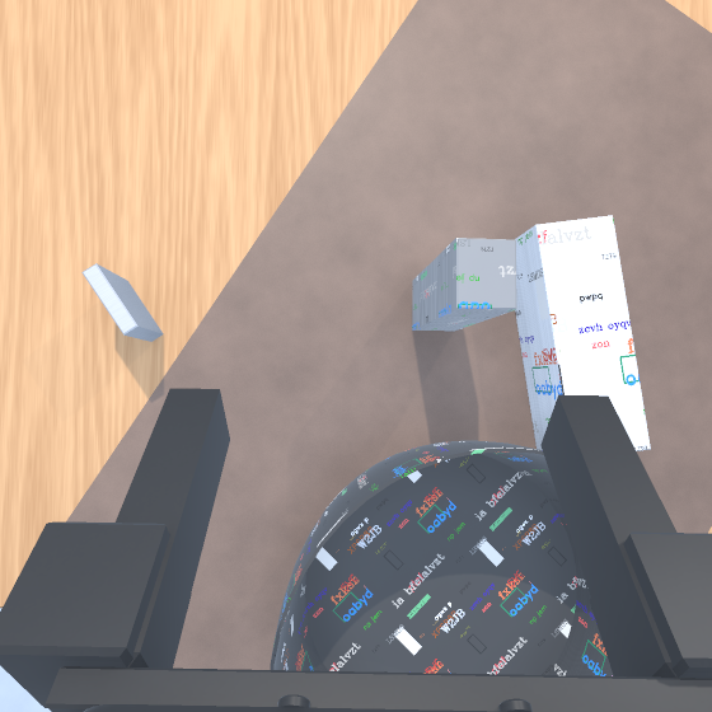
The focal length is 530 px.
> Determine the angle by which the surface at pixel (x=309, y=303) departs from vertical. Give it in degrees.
90 degrees
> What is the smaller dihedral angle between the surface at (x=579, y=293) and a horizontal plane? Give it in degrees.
0 degrees
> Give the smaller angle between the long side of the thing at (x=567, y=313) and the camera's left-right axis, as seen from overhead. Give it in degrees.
82 degrees
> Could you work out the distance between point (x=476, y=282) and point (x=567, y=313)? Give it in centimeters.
10.3 cm
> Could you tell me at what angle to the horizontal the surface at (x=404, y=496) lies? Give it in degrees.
0 degrees
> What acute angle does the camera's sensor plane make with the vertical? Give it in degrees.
84 degrees
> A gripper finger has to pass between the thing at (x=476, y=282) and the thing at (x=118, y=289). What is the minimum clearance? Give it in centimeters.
17.7 cm
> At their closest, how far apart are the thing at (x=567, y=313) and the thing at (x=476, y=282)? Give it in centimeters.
4.2 cm
